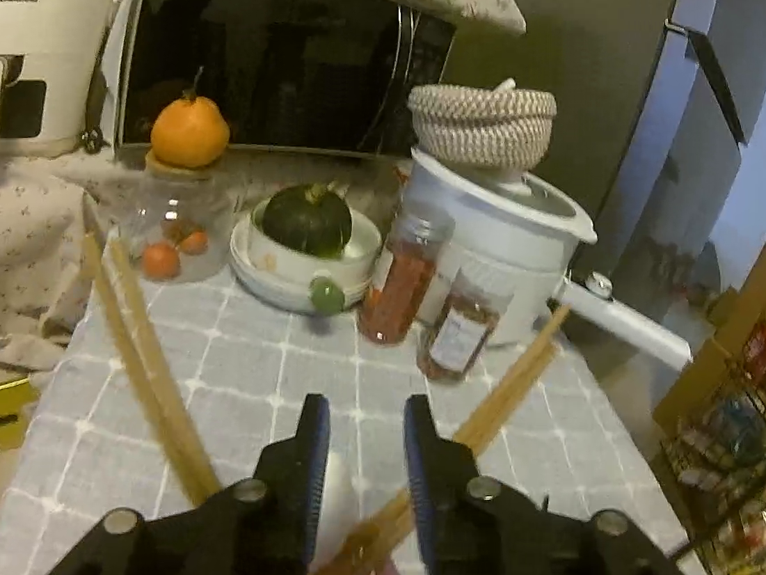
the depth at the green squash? approx. 43.7 cm
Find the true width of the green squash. approx. 9.6 cm
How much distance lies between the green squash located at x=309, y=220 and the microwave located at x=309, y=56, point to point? approx. 22.2 cm
